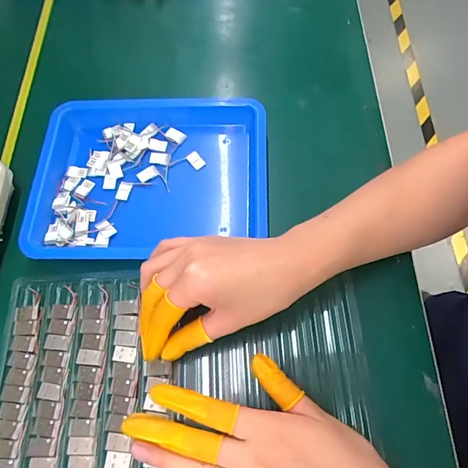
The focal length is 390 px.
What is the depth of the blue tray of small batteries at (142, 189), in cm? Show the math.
Opposite edges: (32, 181), (268, 181)
Physical span ≈ 22.4 cm
Span in pixels = 268 - 32 = 236 px
Depth = focal length × physical span / span in pixels = 390 × 22.4 / 236 = 37.0 cm
